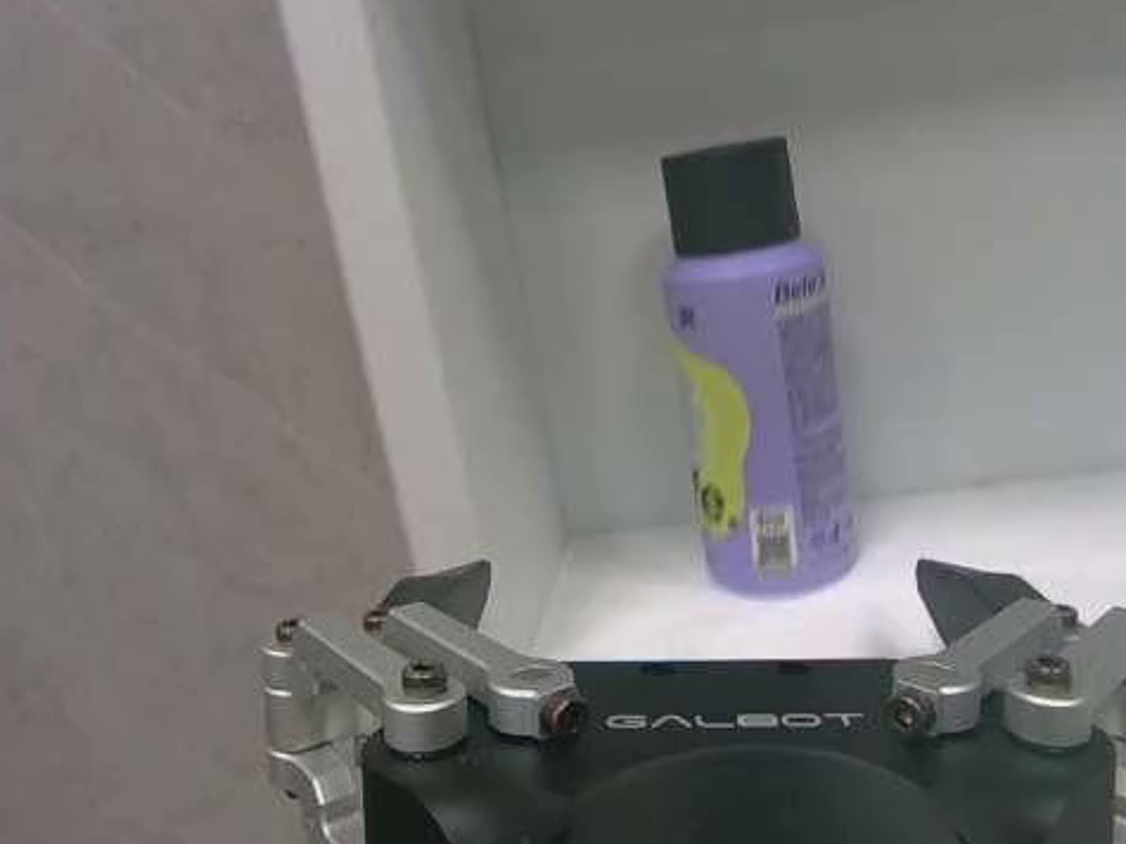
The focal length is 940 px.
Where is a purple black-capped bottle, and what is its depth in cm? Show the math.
Position in the image: (762, 373)
Opposite edges: (726, 146), (791, 597)
Size in the image = √((791 − 726)² + (597 − 146)²) = 456 px
Real size ≈ 12.2 cm
Distance from the camera = focal length × real size / size in the image = 940 × 12.2 / 456 = 25.1 cm
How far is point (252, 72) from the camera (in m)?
0.299
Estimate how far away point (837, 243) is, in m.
0.294
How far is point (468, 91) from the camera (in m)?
0.271
